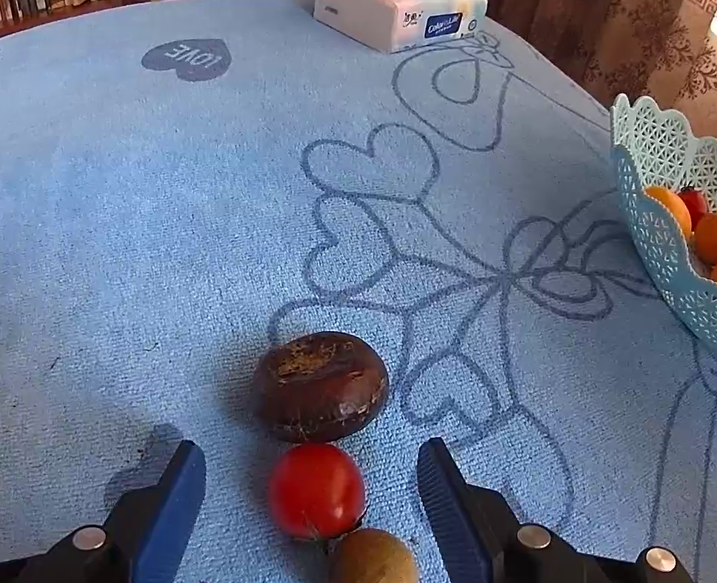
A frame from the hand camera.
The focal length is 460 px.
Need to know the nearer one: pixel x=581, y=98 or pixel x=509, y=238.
Pixel x=509, y=238.
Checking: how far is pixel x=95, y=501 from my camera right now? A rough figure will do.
112 mm.
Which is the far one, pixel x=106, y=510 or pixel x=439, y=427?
Pixel x=439, y=427.
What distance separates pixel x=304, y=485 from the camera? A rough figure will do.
113 mm.
